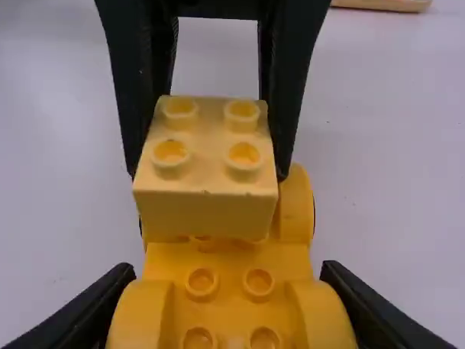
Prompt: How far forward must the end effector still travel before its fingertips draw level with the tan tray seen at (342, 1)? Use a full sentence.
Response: The approach depth from the fingertips to the tan tray seen at (342, 1) is about 33.1 cm.

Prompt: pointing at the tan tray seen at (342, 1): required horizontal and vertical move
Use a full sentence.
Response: The alignment correction needed for the tan tray seen at (342, 1) in the end effector's frame is 13.2 cm to the right and 9.8 cm up.

